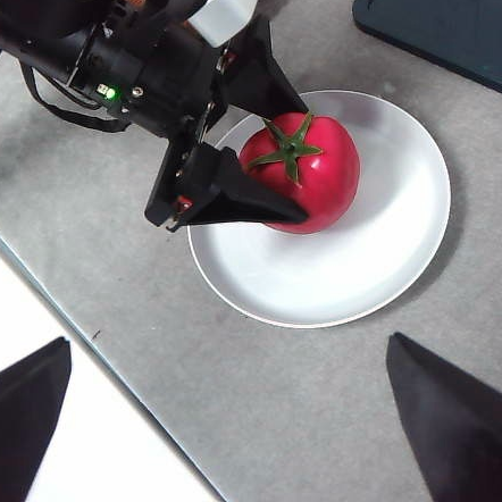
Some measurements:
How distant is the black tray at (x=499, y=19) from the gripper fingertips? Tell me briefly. approx 14.8 inches
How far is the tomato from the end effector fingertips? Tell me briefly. Around 8.0 inches to the tomato.
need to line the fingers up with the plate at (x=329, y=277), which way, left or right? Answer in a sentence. That's right.
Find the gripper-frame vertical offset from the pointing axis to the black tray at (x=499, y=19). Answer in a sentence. It's 3.1 inches up in the gripper's frame.
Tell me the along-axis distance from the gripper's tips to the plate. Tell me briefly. Roughly 8.3 inches.
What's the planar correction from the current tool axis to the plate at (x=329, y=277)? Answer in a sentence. Go 2.7 inches right and 3.4 inches down.
